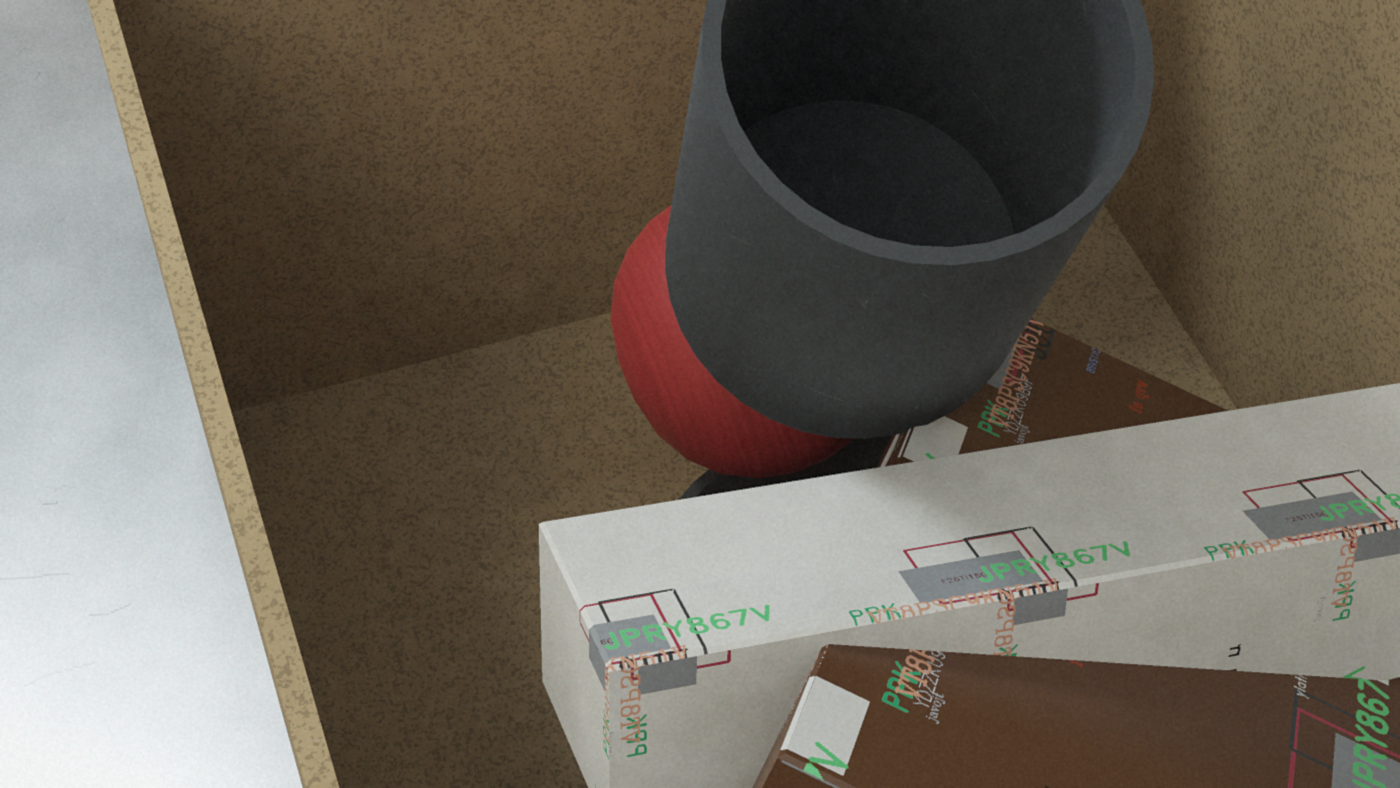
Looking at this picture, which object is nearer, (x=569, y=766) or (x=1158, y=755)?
(x=1158, y=755)

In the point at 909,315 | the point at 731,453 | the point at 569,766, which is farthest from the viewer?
the point at 569,766

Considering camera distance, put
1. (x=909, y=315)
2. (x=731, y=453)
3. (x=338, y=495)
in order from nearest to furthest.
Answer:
(x=909, y=315), (x=731, y=453), (x=338, y=495)

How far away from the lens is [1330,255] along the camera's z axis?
20.86 inches

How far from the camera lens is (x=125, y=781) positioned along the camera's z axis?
533 millimetres

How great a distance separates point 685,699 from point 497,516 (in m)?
0.20

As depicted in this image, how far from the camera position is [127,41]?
500mm

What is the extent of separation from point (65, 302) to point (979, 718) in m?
0.34

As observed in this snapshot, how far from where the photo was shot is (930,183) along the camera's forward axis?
1.506 ft

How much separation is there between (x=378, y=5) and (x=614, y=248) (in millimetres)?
111

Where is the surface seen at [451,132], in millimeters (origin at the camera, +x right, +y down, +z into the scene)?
(-60, -63, 553)

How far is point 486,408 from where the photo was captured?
600 mm

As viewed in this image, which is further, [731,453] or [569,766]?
[569,766]

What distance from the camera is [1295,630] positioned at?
418 mm

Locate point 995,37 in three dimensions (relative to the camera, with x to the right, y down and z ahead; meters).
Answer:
(0.054, -0.065, 0.420)

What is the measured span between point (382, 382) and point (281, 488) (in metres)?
0.04

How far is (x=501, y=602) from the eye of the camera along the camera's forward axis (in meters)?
0.56

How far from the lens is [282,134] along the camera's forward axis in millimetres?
535

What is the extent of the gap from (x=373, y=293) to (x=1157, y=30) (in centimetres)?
21.1

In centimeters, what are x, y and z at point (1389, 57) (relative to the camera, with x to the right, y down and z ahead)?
(14.5, -7.1, 48.4)

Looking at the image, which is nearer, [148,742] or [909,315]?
[909,315]

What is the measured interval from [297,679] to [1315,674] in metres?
0.19

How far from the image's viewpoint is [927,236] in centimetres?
45.6
